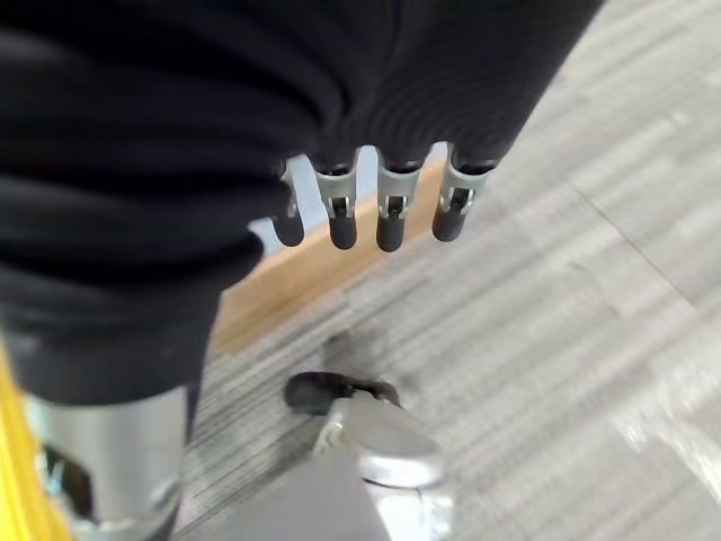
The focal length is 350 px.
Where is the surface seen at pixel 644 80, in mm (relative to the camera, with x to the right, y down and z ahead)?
(578, -401, 674)

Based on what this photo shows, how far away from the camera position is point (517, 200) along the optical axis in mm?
638

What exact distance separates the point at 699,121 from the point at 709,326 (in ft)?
1.268

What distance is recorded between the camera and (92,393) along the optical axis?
57 millimetres

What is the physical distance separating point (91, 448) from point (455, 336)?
580 millimetres

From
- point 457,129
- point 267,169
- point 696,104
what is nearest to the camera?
point 267,169

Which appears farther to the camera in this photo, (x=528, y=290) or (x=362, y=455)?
(x=528, y=290)

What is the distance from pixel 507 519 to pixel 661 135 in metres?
0.711

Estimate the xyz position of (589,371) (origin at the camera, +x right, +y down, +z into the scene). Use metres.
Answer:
(0.380, 0.128, 0.552)

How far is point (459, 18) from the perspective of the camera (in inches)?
2.39

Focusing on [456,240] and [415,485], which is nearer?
[415,485]

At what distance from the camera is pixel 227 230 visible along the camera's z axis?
0.218ft

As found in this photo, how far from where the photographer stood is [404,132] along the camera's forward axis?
0.295 ft

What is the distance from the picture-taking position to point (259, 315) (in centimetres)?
54.6

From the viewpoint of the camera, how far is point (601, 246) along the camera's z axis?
60.0 cm

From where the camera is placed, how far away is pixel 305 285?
1.702 ft

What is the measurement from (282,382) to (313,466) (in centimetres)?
35.1

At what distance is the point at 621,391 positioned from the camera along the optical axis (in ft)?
1.768

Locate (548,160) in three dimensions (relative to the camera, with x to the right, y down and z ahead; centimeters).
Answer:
(37.4, -23.6, 65.3)

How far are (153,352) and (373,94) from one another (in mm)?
65

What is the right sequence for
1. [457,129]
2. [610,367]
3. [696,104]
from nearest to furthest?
[457,129] → [610,367] → [696,104]

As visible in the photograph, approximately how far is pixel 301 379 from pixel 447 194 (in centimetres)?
46.5
